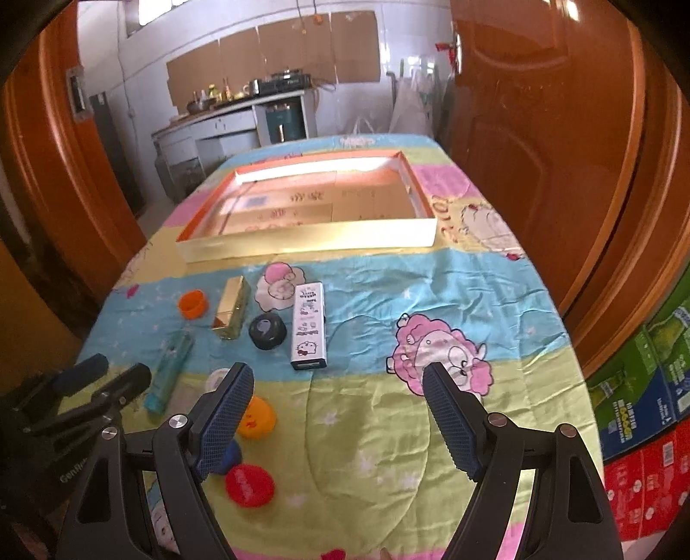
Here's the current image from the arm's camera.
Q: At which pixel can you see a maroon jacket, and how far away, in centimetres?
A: There isn't a maroon jacket in this view.
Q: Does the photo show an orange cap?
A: Yes.
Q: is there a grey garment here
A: No.
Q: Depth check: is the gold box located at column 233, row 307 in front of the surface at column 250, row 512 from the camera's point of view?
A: No.
